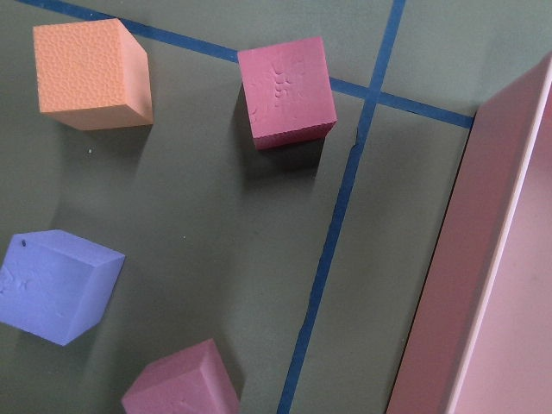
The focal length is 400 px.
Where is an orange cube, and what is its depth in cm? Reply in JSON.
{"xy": [92, 72], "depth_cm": 27.4}
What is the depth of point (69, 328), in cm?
27.4
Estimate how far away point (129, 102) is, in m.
0.28
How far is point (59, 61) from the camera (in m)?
0.27
